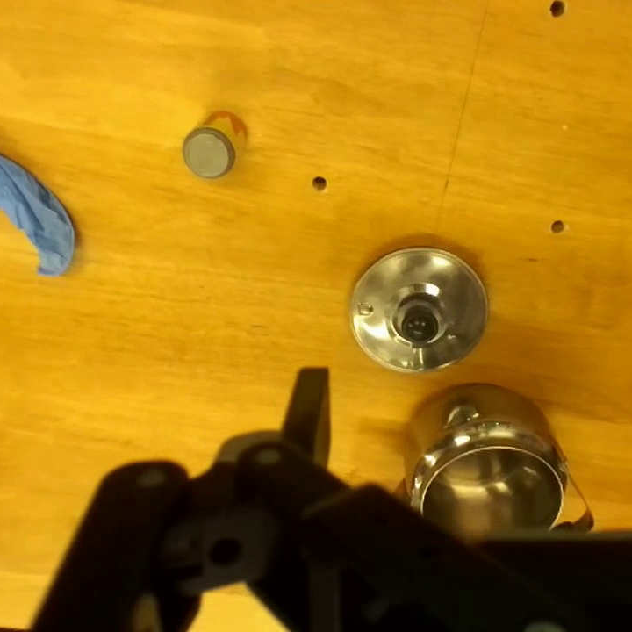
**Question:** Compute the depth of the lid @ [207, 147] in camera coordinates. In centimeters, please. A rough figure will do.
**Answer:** Roughly 35 cm

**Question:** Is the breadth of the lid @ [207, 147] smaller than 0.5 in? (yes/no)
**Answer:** No

